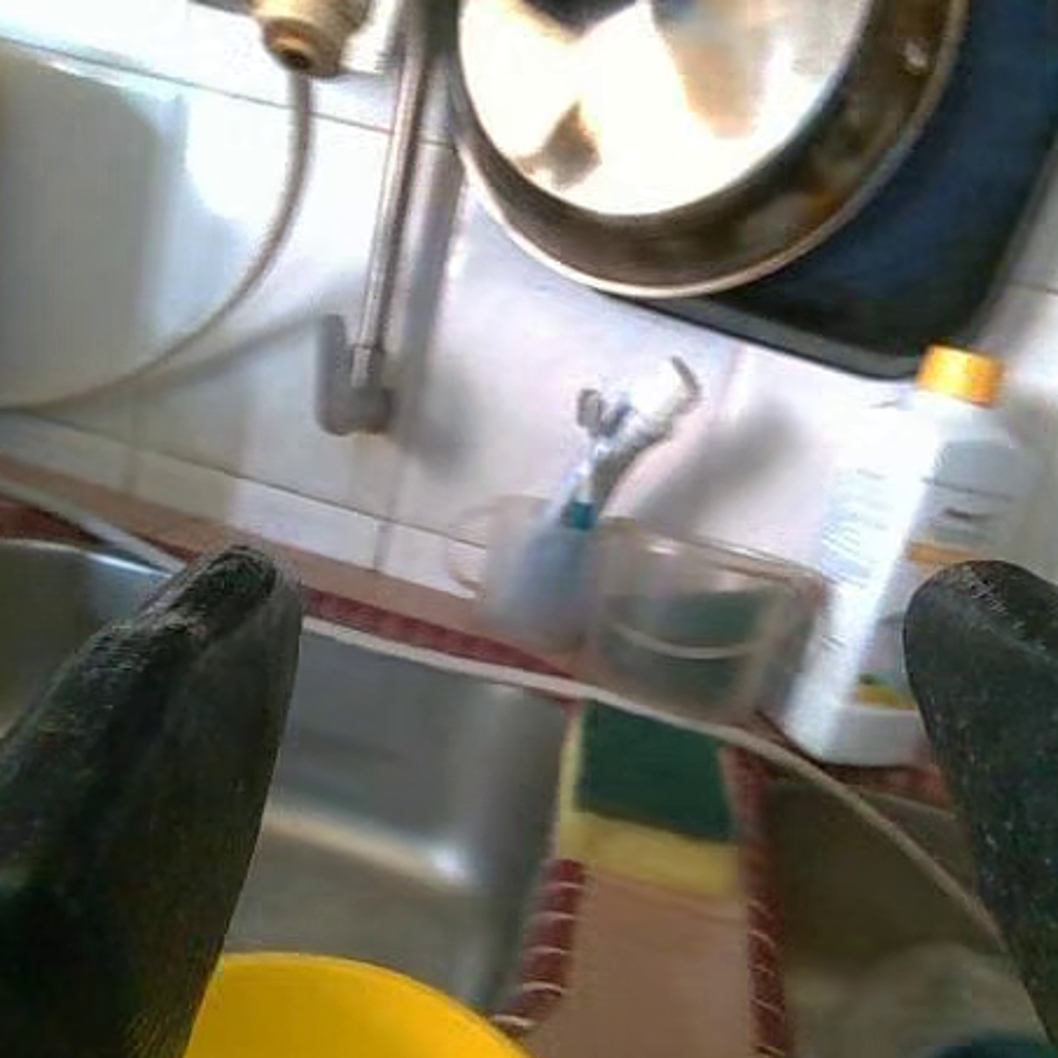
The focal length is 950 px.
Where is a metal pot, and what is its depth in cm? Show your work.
Position in the image: (666, 145)
Endpoints: (463, 148), (907, 148)
Apparent size = 907 - 463 = 444 px
Physical size ≈ 23.7 cm
Distance from the camera = focal length · physical size / apparent size = 950 · 23.7 / 444 = 50.7 cm
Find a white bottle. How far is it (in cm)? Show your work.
Position in the image: (935, 477)
Endpoints: (821, 758), (980, 356)
Apparent size = √((980 - 821)² + (758 - 356)²) = 432 px
Physical size ≈ 22.4 cm
Distance from the camera = focal length · physical size / apparent size = 950 · 22.4 / 432 = 49.3 cm
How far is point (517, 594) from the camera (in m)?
0.559
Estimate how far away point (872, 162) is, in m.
0.466
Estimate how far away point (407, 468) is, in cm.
61.9
